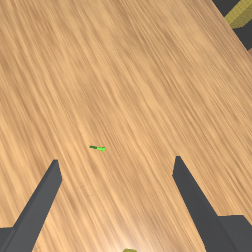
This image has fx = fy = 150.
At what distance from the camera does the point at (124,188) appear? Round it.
about 17cm
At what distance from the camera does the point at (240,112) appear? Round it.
about 28cm
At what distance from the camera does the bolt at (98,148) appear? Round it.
about 17cm
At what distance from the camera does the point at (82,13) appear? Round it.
about 23cm
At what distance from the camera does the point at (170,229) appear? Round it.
about 18cm
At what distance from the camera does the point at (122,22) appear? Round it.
about 26cm
